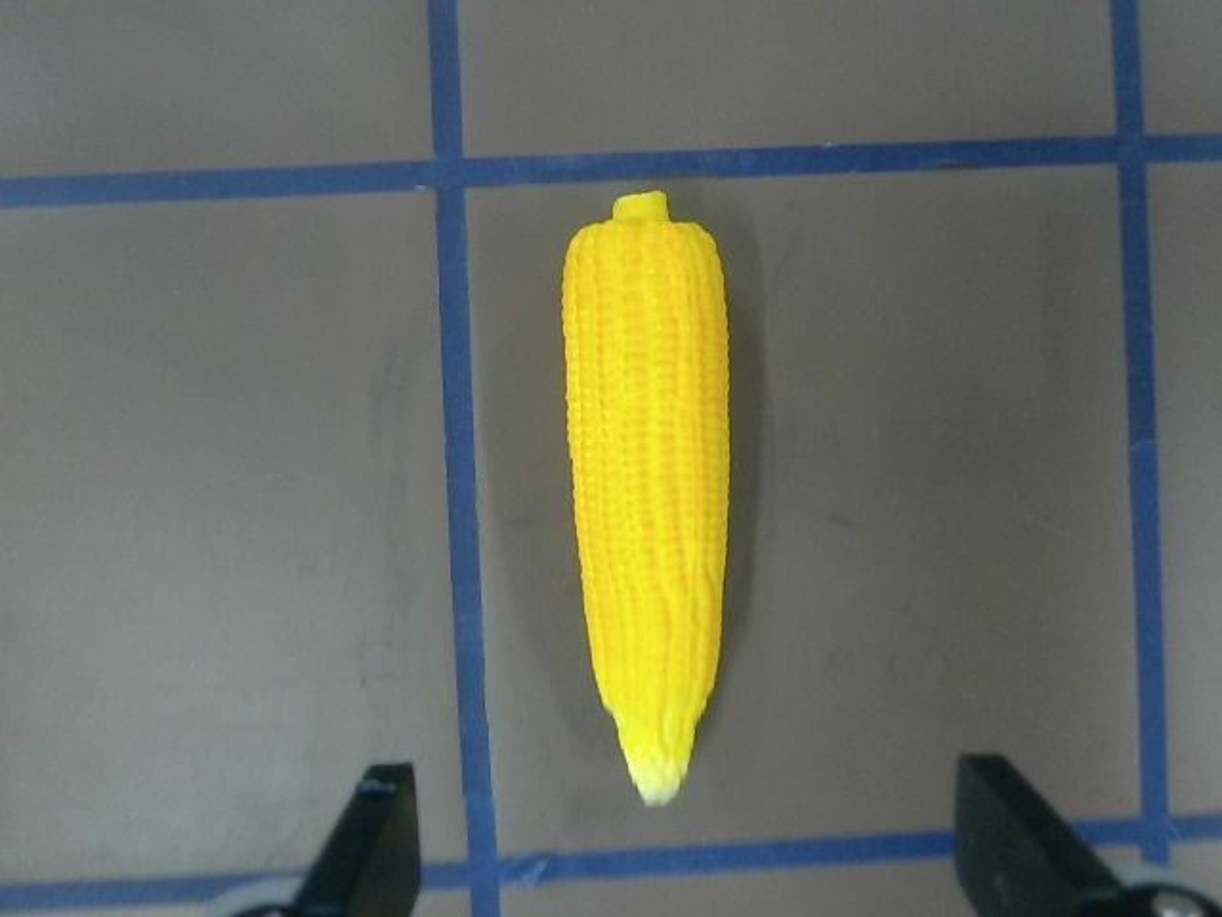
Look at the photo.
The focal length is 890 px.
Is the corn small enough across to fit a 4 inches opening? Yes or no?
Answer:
Yes
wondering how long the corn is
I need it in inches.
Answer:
About 7.4 inches
